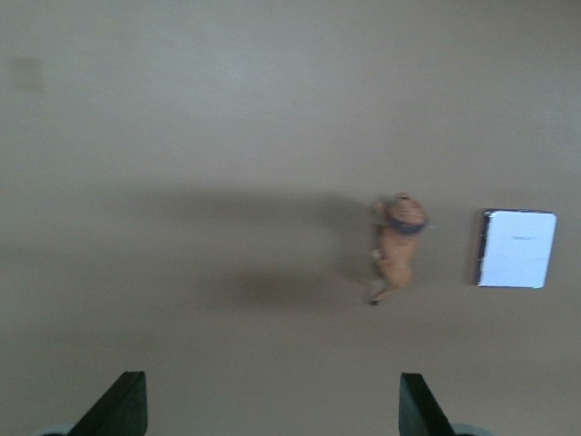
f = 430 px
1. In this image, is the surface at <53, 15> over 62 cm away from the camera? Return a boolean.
false
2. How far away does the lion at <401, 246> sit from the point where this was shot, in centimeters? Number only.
40.6
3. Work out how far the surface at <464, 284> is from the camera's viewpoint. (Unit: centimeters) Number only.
47.2
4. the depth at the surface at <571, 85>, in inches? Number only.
17.1
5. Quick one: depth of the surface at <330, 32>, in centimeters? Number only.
40.3
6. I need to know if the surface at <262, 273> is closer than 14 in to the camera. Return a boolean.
false
